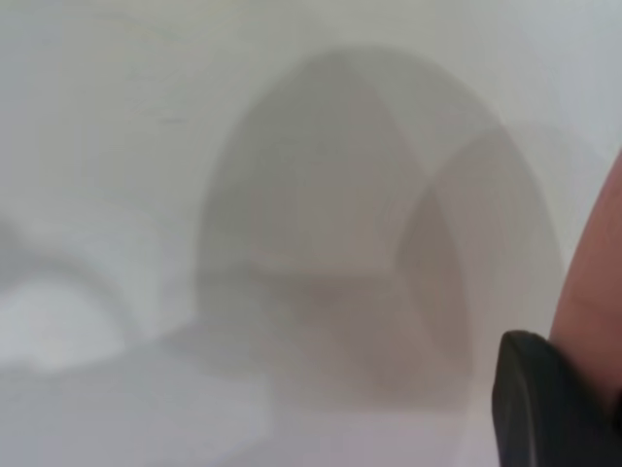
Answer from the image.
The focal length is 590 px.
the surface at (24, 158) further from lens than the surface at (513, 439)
Yes.

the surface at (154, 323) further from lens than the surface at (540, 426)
Yes.

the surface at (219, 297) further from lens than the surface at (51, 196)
Yes.

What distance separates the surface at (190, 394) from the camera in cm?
17.1 centimetres.

